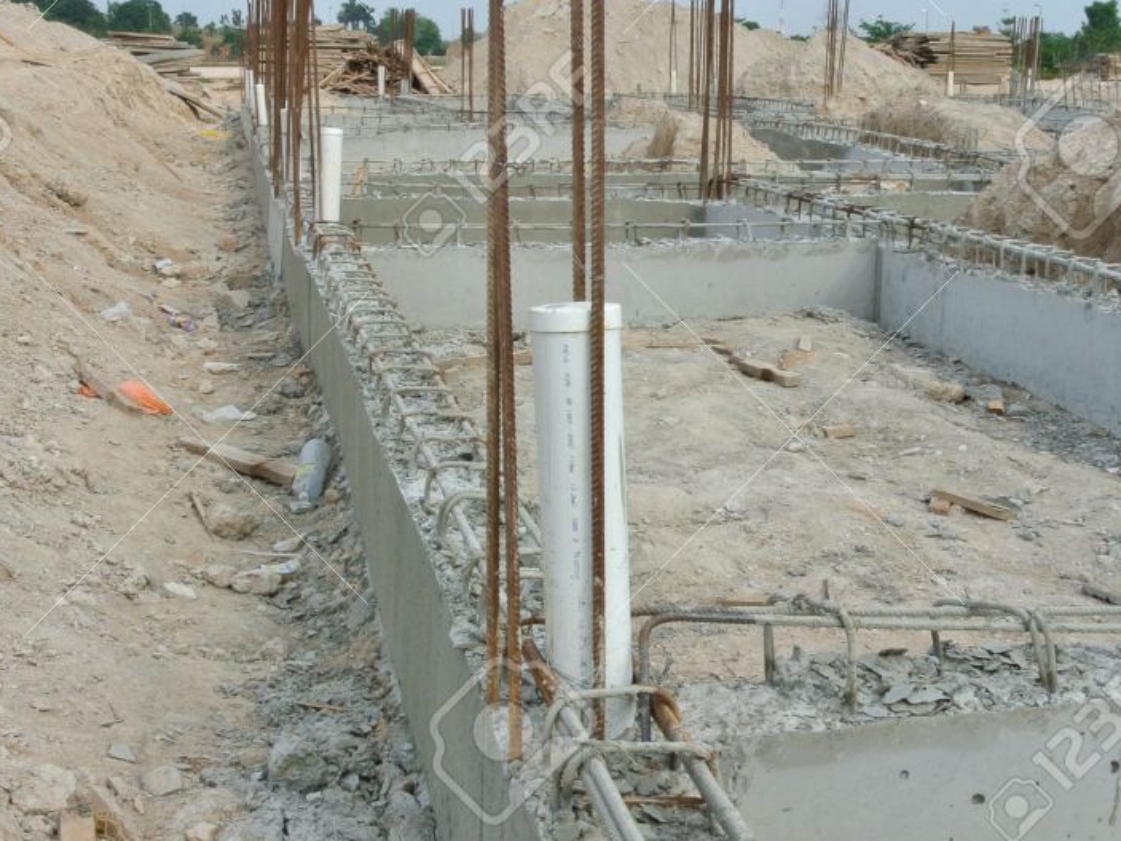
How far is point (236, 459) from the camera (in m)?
5.423
